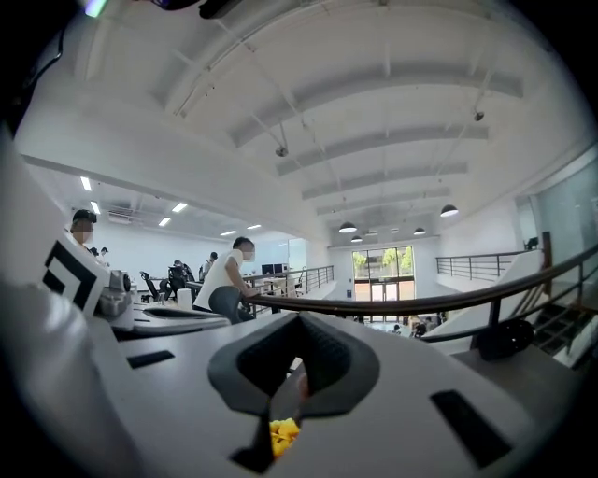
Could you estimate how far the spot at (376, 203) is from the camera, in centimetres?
477.5 cm
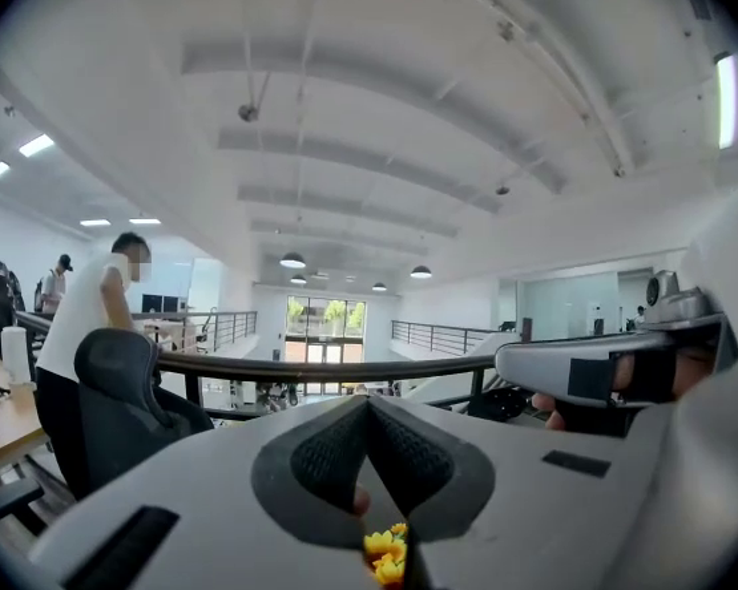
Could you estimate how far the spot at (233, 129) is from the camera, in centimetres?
206.6 cm
